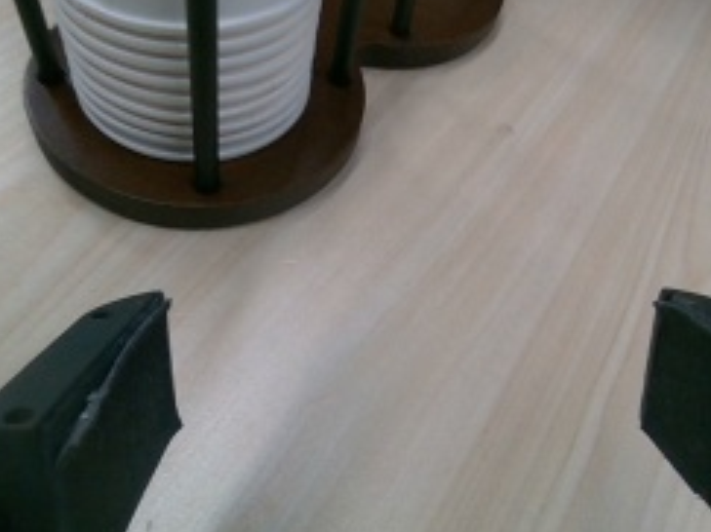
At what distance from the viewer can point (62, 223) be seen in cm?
18.1

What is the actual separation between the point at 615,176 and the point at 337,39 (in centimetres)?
10.8

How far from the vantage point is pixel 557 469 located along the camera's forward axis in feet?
0.532

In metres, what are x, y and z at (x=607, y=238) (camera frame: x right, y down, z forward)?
(0.083, -0.009, 0.210)

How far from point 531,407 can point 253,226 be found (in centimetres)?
9.5

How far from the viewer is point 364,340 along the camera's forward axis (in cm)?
17.5

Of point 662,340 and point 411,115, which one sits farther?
point 411,115

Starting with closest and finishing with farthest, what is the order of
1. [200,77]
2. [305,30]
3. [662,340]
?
[662,340] < [200,77] < [305,30]

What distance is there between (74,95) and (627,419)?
0.613 feet

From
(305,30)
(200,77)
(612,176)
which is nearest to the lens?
(200,77)

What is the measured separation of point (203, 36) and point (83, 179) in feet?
0.226

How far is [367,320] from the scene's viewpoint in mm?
179

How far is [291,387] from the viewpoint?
16.4cm

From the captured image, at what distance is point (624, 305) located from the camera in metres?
0.195

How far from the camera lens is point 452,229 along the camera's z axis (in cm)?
20.2

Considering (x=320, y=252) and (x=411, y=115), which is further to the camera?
(x=411, y=115)

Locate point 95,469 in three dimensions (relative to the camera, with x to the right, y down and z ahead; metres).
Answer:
(-0.030, 0.023, 0.071)

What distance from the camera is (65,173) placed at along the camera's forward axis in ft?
0.602

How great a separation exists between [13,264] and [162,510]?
80 millimetres

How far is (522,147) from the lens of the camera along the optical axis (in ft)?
0.748

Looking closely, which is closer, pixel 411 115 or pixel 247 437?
pixel 247 437

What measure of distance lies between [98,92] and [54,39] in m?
0.046

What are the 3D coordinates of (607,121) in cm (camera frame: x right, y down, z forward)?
(9.5, -5.5, 24.3)
